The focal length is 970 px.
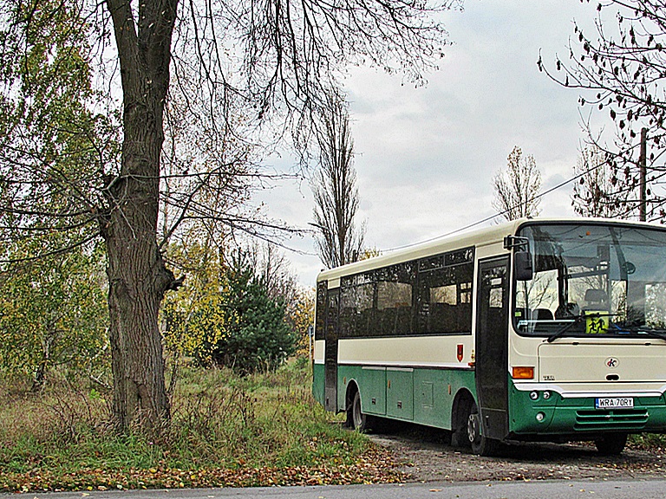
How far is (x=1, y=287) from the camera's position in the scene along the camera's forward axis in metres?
22.8

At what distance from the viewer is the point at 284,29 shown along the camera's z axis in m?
15.4

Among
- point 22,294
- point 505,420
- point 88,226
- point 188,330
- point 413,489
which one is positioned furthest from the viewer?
point 188,330

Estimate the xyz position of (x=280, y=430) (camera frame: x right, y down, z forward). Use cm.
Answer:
(-80, 276, 1488)

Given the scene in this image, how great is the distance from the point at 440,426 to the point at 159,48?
7.38 m

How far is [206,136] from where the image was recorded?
51.2 feet

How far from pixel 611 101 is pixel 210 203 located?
283 inches

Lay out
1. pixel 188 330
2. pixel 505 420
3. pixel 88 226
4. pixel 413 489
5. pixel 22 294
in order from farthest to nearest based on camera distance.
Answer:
pixel 188 330
pixel 22 294
pixel 88 226
pixel 505 420
pixel 413 489

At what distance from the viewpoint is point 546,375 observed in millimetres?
13208

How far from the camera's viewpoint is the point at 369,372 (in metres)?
18.9

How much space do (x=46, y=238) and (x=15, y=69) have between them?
16.2 ft

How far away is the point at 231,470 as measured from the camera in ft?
40.6

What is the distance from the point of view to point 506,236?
13.6m

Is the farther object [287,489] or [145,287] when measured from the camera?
[145,287]

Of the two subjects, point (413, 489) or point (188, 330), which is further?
point (188, 330)

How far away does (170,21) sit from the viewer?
48.5 ft

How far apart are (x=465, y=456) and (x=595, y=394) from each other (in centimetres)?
244

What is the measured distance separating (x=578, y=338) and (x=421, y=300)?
3.68 metres

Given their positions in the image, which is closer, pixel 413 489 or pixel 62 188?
pixel 413 489

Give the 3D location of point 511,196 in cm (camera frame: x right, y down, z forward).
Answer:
(797, -239, 4316)

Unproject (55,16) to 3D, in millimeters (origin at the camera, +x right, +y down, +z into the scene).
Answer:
(-4186, -3529, 15143)

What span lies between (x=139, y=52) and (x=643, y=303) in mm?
8274

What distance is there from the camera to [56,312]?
23568 millimetres
